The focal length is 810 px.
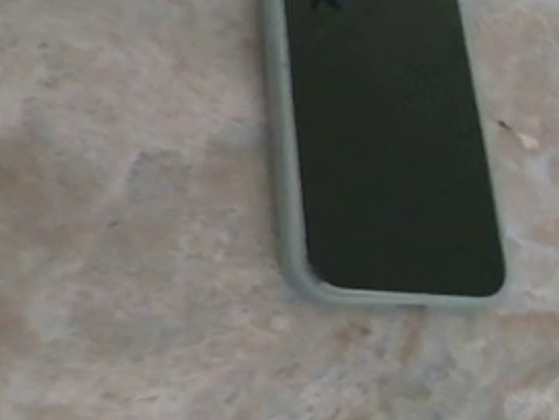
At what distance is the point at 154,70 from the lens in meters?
0.239

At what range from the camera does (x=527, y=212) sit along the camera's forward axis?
284 mm

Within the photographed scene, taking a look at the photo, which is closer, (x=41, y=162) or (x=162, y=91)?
(x=41, y=162)

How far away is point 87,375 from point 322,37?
5.00 inches

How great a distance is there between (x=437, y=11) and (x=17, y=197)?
0.157 m

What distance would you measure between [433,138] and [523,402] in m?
0.085

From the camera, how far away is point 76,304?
205 mm

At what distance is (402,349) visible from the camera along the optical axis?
244 mm

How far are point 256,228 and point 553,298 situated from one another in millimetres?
105

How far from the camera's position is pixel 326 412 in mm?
226

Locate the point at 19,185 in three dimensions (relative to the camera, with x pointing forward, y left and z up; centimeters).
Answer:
(20.8, 6.9, 0.7)

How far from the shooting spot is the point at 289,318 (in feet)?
0.757

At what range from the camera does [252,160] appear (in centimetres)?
24.3

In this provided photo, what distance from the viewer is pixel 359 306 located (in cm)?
24.2

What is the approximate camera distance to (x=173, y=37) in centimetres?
24.5

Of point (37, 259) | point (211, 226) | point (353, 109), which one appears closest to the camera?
point (37, 259)

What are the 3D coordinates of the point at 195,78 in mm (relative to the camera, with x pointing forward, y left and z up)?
(244, 26, 40)

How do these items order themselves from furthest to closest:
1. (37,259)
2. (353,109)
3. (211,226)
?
(353,109) → (211,226) → (37,259)

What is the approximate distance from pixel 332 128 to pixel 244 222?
40 millimetres

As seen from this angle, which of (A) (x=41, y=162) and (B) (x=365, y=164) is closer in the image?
(A) (x=41, y=162)

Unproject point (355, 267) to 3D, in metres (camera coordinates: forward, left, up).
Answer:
(0.233, -0.021, -0.016)
